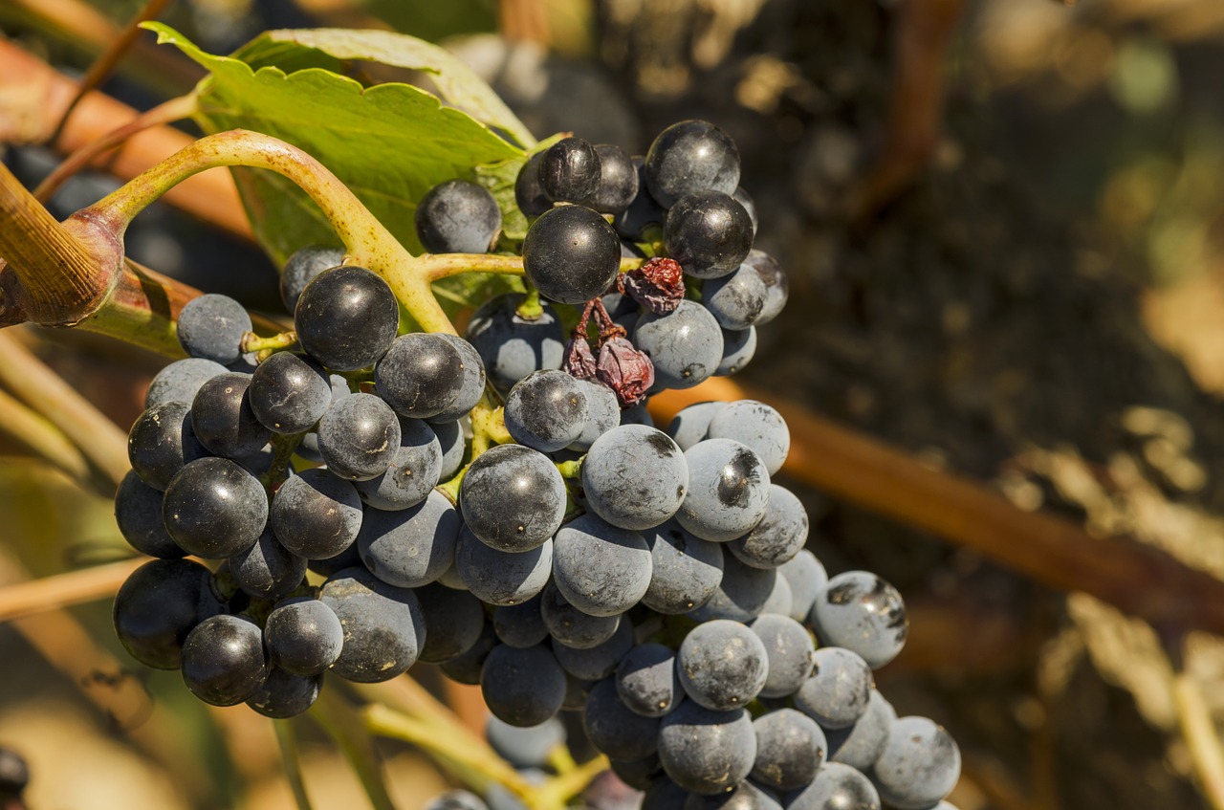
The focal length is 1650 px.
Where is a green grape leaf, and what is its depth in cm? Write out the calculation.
Location: (339, 137)
Edges: (144, 23), (519, 156)
Apparent size = √((519 − 144)² + (156 − 23)²) = 398 px
Real size ≈ 5.6 cm
Distance from the camera = focal length × real size ÷ apparent size = 1650 × 5.6 ÷ 398 = 23.2 cm
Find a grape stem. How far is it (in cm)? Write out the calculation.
Location: (316, 185)
Edges: (162, 163), (451, 328)
Apparent size = √((451 − 162)² + (328 − 163)²) = 333 px
Real size ≈ 4.0 cm
Distance from the camera = focal length × real size ÷ apparent size = 1650 × 4.0 ÷ 333 = 19.8 cm
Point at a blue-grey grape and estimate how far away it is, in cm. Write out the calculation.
Location: (374, 625)
Edges: (349, 568), (394, 675)
Apparent size = √((394 − 349)² + (675 − 568)²) = 116 px
Real size ≈ 1.5 cm
Distance from the camera = focal length × real size ÷ apparent size = 1650 × 1.5 ÷ 116 = 21.3 cm
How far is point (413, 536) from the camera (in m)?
0.202
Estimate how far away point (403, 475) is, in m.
0.196
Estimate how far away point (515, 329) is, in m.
0.215
